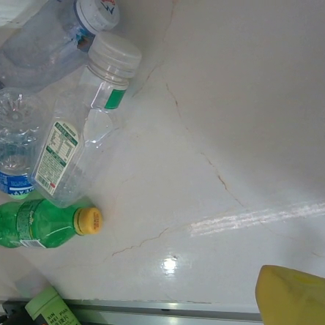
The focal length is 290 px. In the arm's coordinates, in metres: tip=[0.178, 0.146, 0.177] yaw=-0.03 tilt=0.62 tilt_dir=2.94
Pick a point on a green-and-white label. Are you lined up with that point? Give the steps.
Green-and-white label: pixel (73, 146)
Spot straight below the gripper: (250, 156)
Error right in the image ≈ -0.131 m
Error up in the image ≈ 0.000 m
Image right, in the arm's axes = (cos(yaw), sin(yaw)) = (cos(-0.03), sin(-0.03)) = (1.000, -0.030)
Image up, in the arm's axes = (-sin(yaw), cos(yaw)) = (0.030, 1.000)
Move = error right · image right + error up · image up = -0.131 · (1.000, -0.030) + 0.000 · (0.030, 1.000) = (-0.131, 0.004) m
New position = tip + move = (0.178, 0.146) + (-0.131, 0.004) = (0.047, 0.150) m
Length of the move = √((-0.131)² + 0.004²) = 0.131 m
Lined up (within 0.02 m)? 0.131 ≥ 0.02, so no
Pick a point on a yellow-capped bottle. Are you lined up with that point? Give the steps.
Yellow-capped bottle: pixel (37, 223)
Spot straight below the gripper: (250, 156)
Error right in the image ≈ -0.199 m
Error up in the image ≈ -0.101 m
Image right, in the arm's axes = (cos(yaw), sin(yaw)) = (cos(-0.03), sin(-0.03)) = (1.000, -0.030)
Image up, in the arm's axes = (-sin(yaw), cos(yaw)) = (0.030, 1.000)
Move = error right · image right + error up · image up = -0.199 · (1.000, -0.030) + (-0.101) · (0.030, 1.000) = (-0.202, -0.095) m
New position = tip + move = (0.178, 0.146) + (-0.202, -0.095) = (-0.024, 0.051) m
Length of the move = √((-0.202)² + (-0.095)²) = 0.223 m
Lined up (within 0.02 m)? 0.223 ≥ 0.02, so no
